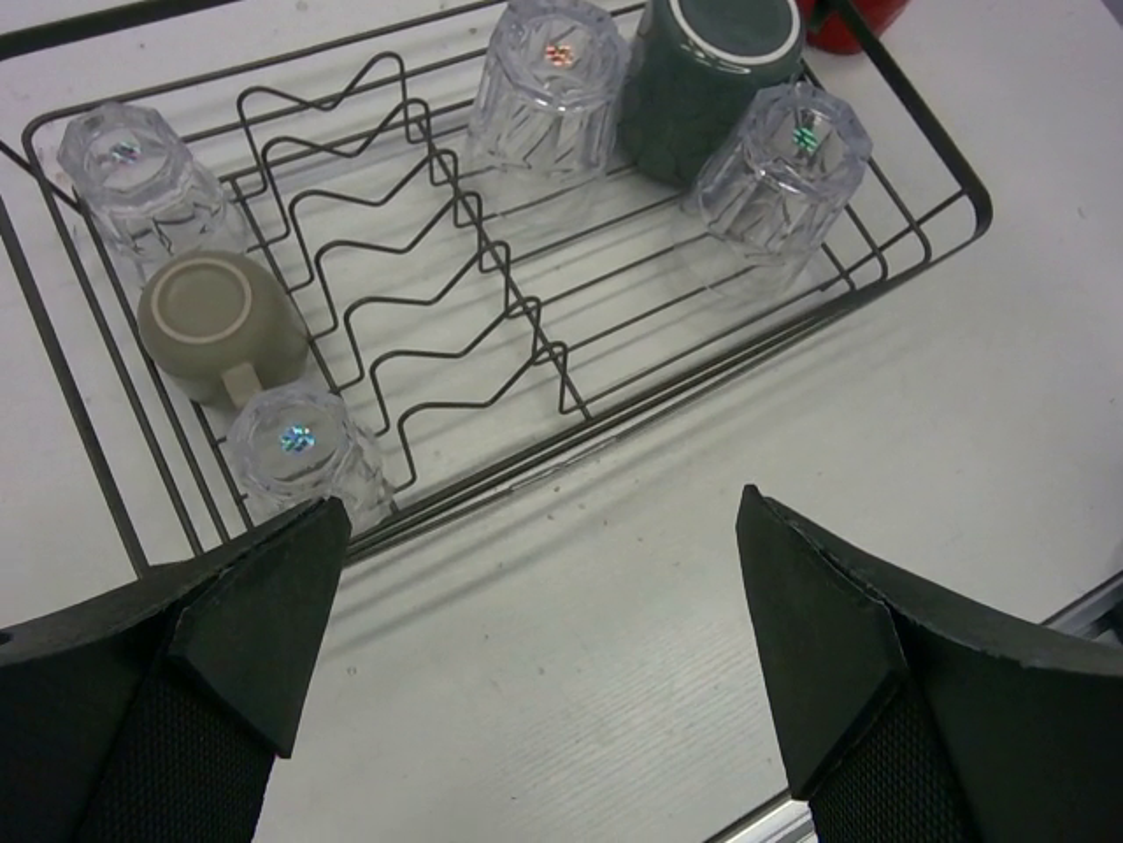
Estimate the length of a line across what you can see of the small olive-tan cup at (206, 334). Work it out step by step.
Actual span ≈ 6.1 cm
Edge pixels: (156, 362), (283, 292)
Span in pixels = √((283 - 156)² + (362 - 292)²) = 145 px
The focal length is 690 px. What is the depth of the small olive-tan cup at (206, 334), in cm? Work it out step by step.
Depth = focal length × actual span / span in pixels = 690 × 6.1 / 145 = 29.0 cm
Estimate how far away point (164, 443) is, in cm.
34.2
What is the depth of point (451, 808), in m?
0.317
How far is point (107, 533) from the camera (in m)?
0.326
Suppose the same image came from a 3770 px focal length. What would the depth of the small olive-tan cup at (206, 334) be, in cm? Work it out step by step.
Depth = focal length × actual span / span in pixels = 3770 × 6.1 / 145 = 158.6 cm
